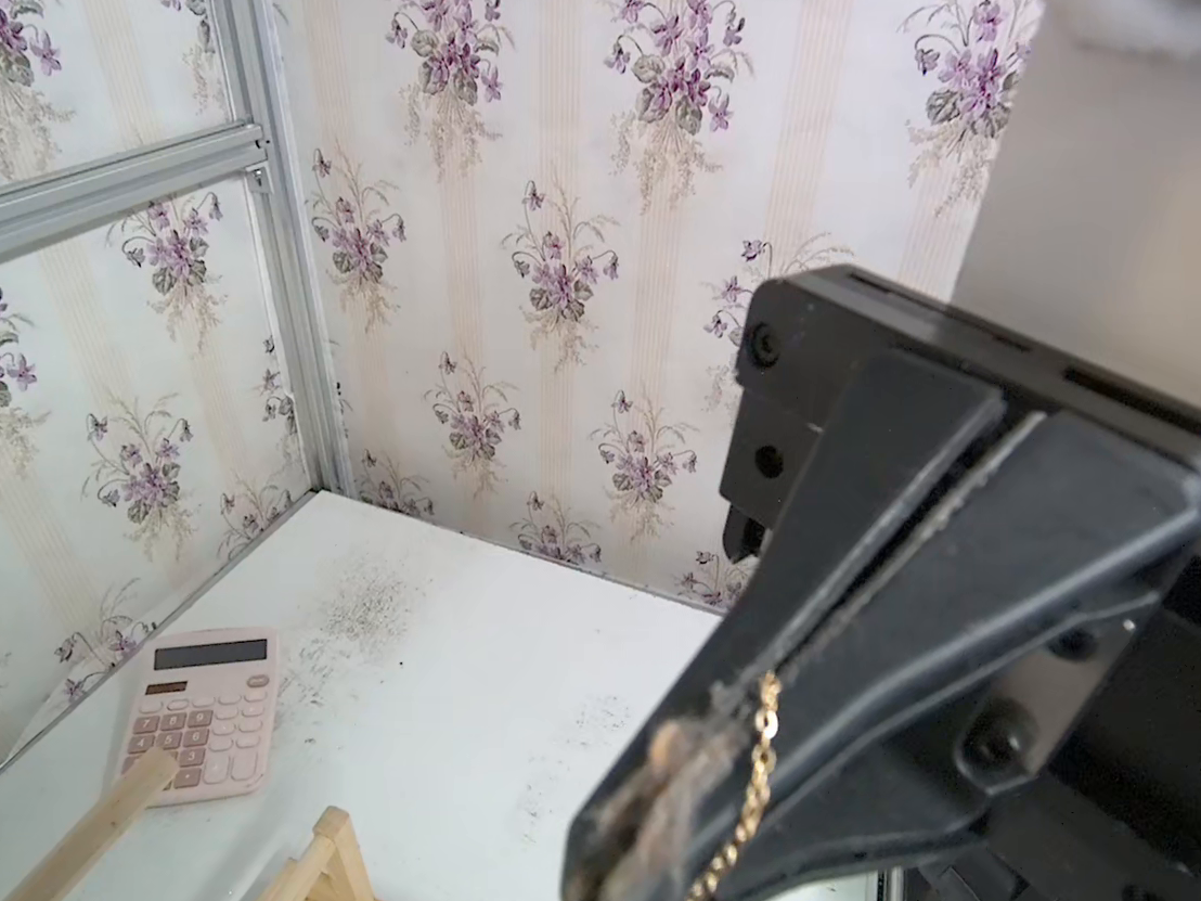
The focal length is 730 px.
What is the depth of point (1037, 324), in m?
0.116
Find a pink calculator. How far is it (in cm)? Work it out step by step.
Pixel: (204, 715)
Endpoints: (187, 803), (210, 631)
Apparent span = sqrt((210 - 187)^2 + (803 - 631)^2) = 174 px
Physical span ≈ 14.7 cm
Depth = focal length * physical span / apparent span = 730 * 14.7 / 174 = 61.7 cm
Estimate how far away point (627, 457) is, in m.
0.822
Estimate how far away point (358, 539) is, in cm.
86.0
